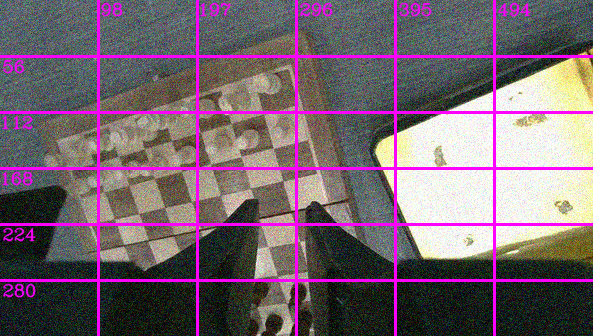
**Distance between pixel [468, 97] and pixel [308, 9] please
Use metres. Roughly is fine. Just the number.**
0.15

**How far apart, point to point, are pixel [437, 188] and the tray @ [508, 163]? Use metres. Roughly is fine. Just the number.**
0.06

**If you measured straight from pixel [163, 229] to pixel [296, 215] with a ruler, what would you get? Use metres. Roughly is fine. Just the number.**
0.14

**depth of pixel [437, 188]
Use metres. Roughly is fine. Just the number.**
0.30

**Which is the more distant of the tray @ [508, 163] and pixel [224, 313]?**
tray @ [508, 163]

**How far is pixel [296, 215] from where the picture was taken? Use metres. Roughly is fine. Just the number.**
0.30

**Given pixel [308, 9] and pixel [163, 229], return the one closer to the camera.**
pixel [308, 9]

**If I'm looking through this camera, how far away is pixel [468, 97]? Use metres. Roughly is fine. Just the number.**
0.24

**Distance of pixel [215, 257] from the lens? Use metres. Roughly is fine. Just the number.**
0.08

